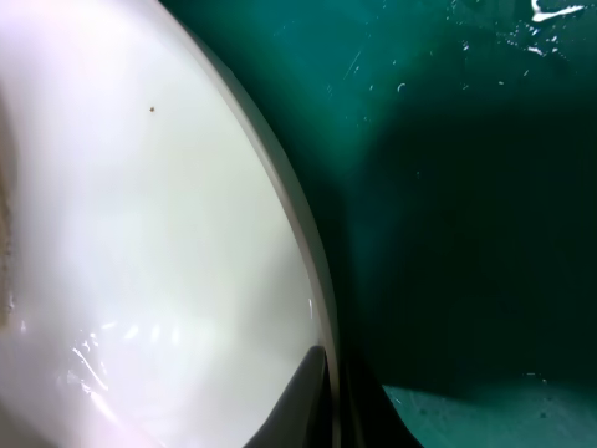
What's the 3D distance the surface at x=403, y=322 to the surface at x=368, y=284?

0.5 inches

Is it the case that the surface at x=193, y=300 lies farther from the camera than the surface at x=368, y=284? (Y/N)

Y

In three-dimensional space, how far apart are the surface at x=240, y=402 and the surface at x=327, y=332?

1.6 inches

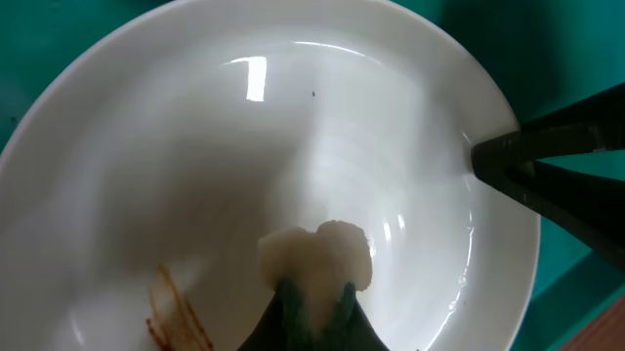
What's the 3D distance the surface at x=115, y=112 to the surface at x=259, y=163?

1.8 inches

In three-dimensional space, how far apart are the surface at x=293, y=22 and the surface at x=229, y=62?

1.0 inches

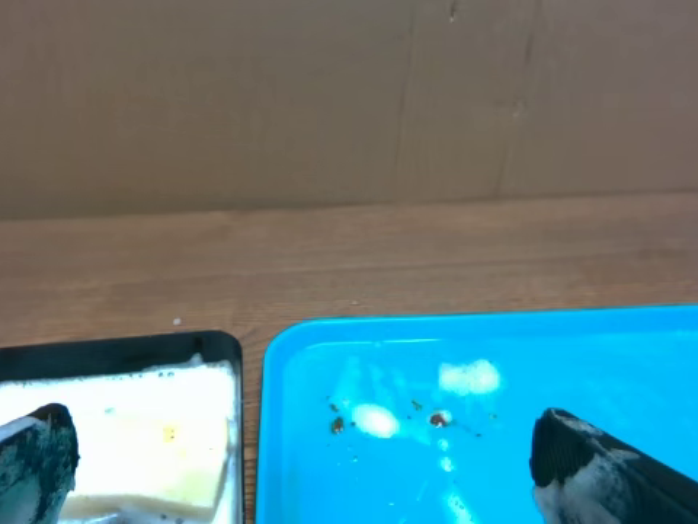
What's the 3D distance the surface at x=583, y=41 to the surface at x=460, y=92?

5.7 inches

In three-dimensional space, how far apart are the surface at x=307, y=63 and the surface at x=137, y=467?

17.3 inches

